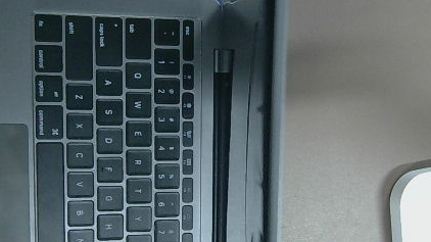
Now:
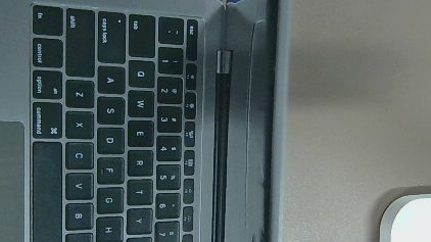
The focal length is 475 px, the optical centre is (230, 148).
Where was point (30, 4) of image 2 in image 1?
[31, 14]
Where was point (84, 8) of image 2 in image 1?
[82, 15]
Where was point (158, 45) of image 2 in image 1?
[154, 47]
